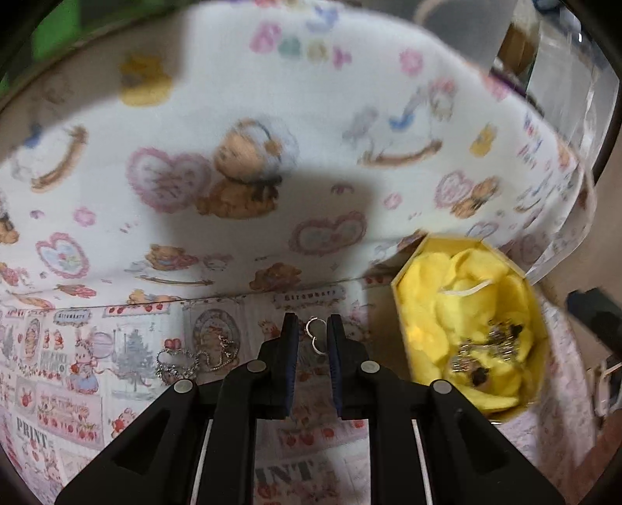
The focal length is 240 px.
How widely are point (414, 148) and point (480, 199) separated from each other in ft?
0.271

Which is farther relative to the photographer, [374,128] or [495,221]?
[495,221]

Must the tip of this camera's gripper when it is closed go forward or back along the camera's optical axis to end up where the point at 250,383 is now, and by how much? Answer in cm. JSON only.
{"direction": "back", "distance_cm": 6.4}

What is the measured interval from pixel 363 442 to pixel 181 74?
7.12 inches

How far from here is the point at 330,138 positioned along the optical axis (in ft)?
0.239

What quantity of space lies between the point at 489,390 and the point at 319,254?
0.521ft

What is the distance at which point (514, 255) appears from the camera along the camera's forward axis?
239 mm

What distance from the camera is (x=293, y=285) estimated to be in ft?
0.498

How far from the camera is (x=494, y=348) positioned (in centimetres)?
13.0

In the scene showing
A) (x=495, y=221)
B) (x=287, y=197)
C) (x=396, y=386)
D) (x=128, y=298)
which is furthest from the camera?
(x=495, y=221)

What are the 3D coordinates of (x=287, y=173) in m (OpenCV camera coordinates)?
(-0.008, -0.030, 0.080)

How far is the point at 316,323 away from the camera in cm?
15.2

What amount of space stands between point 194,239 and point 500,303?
225 millimetres

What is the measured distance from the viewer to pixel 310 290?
0.532ft

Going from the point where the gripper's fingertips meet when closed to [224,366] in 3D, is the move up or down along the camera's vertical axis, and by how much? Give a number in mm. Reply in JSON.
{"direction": "down", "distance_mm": 29}

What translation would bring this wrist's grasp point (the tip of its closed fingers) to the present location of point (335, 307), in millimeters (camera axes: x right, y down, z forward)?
(18, -2, 28)

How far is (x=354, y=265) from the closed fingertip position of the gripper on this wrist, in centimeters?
4.6

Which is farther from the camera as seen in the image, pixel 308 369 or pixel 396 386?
pixel 308 369

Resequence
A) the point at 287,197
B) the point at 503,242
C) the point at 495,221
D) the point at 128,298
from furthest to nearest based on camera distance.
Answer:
the point at 503,242
the point at 495,221
the point at 128,298
the point at 287,197

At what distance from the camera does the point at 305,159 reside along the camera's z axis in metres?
0.077

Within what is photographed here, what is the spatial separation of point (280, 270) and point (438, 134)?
0.346ft

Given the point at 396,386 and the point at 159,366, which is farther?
the point at 159,366

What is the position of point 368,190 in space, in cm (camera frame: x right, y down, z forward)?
(2.5, -2.9, 9.7)

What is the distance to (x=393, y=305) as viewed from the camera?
16.5 cm

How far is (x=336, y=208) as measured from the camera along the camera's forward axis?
0.101 meters

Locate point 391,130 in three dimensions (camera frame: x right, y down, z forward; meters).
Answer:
(0.030, -0.047, 0.075)

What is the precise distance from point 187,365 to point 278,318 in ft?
0.220
